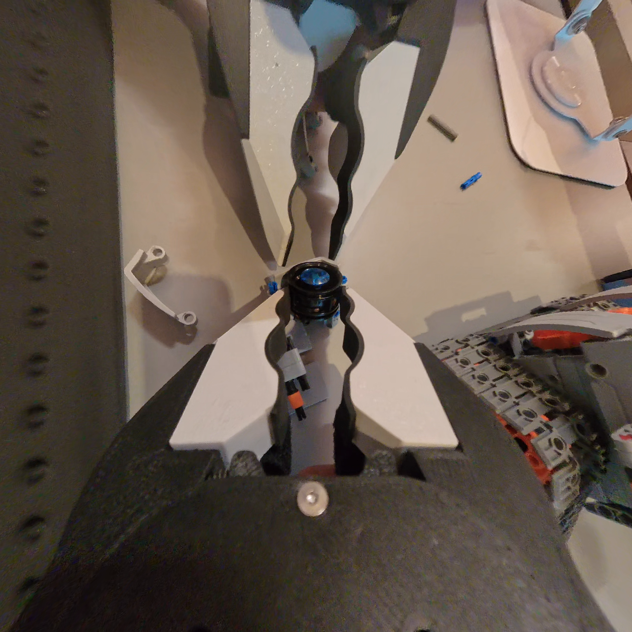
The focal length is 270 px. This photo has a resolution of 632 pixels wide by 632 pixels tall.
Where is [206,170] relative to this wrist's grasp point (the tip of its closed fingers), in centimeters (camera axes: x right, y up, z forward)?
(-7.3, 8.2, 2.4)

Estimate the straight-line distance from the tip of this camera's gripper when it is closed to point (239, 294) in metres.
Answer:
0.051

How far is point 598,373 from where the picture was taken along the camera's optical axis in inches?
4.45

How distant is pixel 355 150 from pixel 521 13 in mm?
388

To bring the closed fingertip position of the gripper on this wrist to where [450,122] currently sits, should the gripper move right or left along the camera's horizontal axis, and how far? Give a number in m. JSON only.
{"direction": "right", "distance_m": 0.125}

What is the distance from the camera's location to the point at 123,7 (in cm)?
18.1

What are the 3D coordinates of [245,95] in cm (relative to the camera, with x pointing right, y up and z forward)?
(-2.7, 8.6, 10.3)

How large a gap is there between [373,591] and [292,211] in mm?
189

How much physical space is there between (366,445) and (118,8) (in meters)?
0.306

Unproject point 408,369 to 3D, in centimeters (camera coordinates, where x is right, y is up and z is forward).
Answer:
(2.9, -1.7, 8.3)

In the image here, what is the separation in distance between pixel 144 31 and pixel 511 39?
366mm

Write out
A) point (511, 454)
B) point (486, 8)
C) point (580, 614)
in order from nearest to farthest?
point (580, 614) → point (511, 454) → point (486, 8)

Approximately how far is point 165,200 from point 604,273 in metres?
0.394

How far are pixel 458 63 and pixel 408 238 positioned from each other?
21.2 cm

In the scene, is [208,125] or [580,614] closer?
[580,614]

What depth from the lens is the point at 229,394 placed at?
0.074 m

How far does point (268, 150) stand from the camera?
0.378ft

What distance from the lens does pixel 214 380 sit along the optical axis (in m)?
0.078

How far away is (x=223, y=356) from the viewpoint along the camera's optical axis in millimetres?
87

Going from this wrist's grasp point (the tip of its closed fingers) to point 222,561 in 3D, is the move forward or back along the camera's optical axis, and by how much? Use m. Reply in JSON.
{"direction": "back", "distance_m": 0.110}

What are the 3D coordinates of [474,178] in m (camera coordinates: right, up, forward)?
(0.140, 0.121, 0.234)

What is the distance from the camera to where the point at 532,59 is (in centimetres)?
29.5

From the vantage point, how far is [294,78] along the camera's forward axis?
104 millimetres

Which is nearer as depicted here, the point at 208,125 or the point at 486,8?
the point at 208,125

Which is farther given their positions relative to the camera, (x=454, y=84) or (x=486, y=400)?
(x=454, y=84)

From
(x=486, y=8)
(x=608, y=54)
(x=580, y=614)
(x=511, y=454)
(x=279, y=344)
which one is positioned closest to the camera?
(x=580, y=614)

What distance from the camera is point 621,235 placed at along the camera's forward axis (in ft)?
0.929
